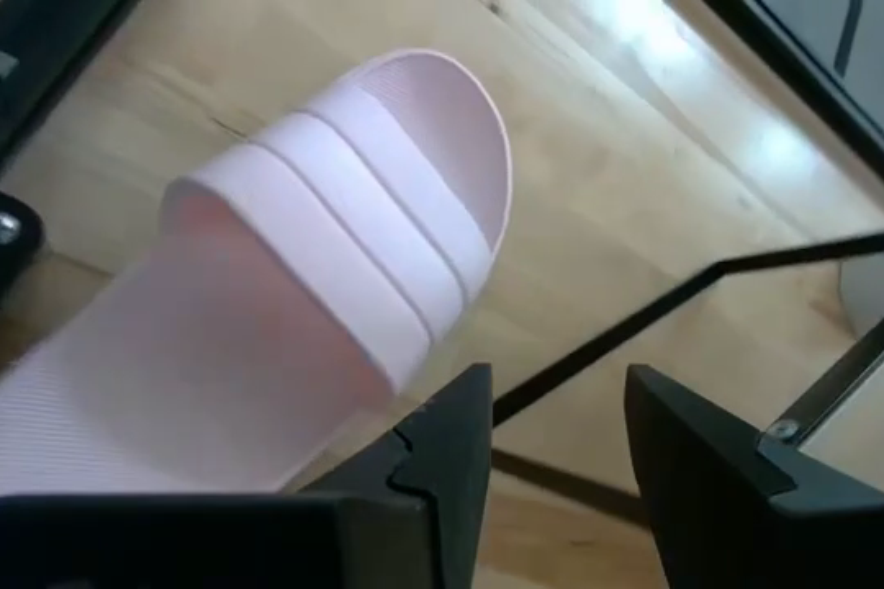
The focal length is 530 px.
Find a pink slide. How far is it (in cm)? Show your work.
Location: (264, 332)
Opposite edges: (165, 200), (344, 425)
Size in the image = √((344 − 165)² + (425 − 200)²) = 288 px
Real size ≈ 9.1 cm
Distance = focal length × real size / size in the image = 530 × 9.1 / 288 = 16.7 cm
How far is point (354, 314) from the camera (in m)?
0.162
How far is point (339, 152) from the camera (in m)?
0.171
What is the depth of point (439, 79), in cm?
21.7
